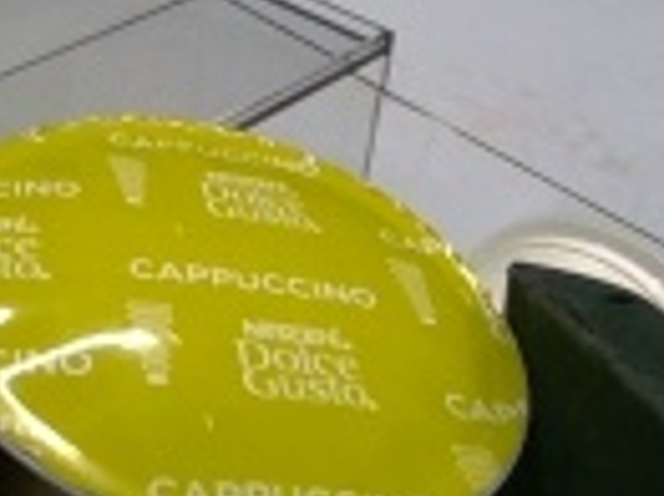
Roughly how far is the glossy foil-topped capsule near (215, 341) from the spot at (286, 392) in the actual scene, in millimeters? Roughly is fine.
about 7 mm
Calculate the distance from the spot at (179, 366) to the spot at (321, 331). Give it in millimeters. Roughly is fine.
about 13 mm
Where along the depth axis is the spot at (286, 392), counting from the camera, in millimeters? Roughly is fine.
about 83 mm
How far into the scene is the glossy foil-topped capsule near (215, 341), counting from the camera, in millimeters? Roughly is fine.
about 84 mm
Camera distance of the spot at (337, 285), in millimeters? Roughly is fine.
about 93 mm
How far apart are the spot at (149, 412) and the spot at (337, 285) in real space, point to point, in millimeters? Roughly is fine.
about 22 mm
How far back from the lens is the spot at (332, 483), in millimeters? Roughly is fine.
about 79 mm
